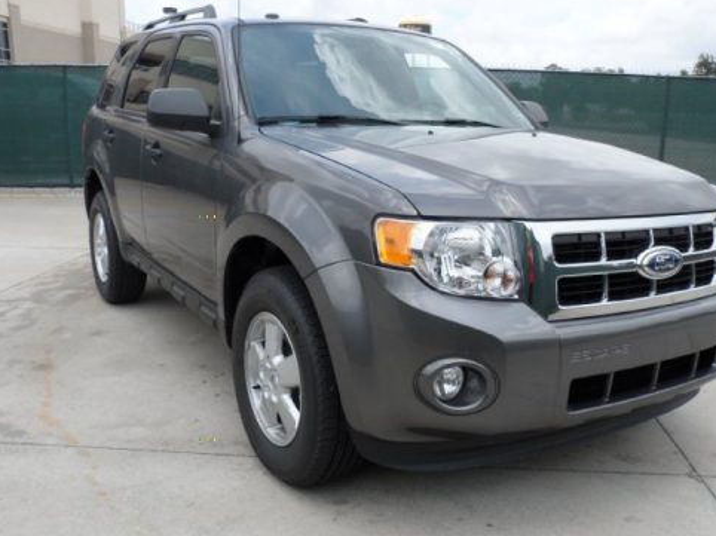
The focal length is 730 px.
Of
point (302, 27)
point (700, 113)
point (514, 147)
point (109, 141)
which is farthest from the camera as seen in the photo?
point (700, 113)

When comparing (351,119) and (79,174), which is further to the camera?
(79,174)

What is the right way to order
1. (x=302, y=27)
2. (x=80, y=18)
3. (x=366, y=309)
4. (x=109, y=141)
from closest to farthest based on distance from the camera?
(x=366, y=309), (x=302, y=27), (x=109, y=141), (x=80, y=18)

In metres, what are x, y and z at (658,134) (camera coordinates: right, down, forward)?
(4.32, -1.92, 10.39)

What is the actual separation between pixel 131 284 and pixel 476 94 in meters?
2.82

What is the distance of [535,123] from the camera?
13.1 ft

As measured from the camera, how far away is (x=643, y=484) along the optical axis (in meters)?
2.90

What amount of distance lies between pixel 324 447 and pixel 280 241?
76 centimetres

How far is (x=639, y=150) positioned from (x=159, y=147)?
8380 millimetres

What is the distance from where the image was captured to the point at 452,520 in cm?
264

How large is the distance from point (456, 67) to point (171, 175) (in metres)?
1.67

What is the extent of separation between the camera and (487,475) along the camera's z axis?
2954 millimetres

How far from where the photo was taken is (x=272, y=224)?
273cm

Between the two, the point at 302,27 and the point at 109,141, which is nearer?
the point at 302,27

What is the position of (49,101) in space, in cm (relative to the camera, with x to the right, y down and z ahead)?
(-466, -252, 1119)

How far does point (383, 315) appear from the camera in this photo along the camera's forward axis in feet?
7.41

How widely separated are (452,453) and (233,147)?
5.30ft

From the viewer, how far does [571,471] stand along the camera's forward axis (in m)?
2.99

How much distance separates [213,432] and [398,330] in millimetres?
1451

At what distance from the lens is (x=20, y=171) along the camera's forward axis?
37.5ft

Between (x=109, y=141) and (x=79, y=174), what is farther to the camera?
(x=79, y=174)

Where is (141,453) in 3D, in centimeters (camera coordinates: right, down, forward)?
(-92, 79, 311)

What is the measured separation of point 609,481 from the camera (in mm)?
2915
